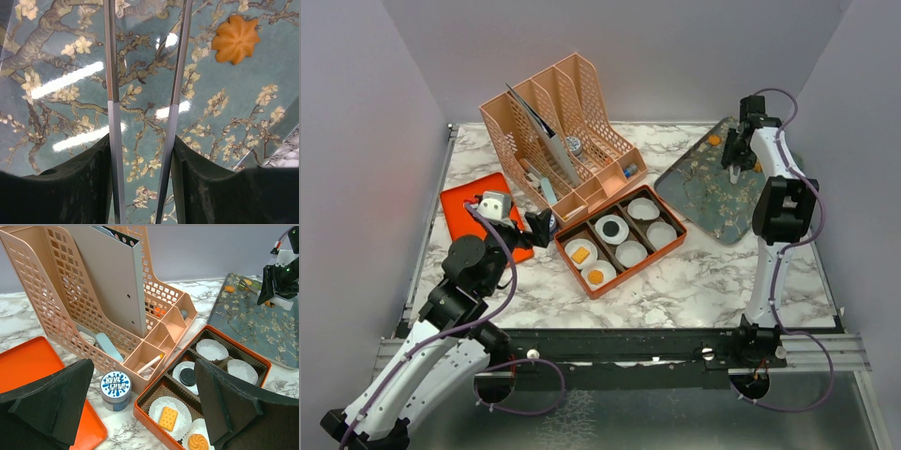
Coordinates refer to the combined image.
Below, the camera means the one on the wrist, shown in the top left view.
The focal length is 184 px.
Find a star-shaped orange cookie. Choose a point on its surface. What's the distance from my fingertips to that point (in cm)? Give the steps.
Where the fingertips would meet: at (143, 137), depth ~ 14.9 cm
Star-shaped orange cookie: at (236, 39), depth ~ 16.7 cm
Ahead = object depth - fingertip depth = 16.7 - 14.9 = 1.8 cm
Right of the fingertips ~ 8.4 cm
Down from the fingertips ~ -8.7 cm
Total distance = sqrt(ahead**2 + right**2 + down**2) = sqrt(1.8**2 + 8.4**2 + (-8.7)**2) = 12.2 cm
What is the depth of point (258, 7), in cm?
16.2
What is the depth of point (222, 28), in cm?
16.5
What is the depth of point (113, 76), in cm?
17.8
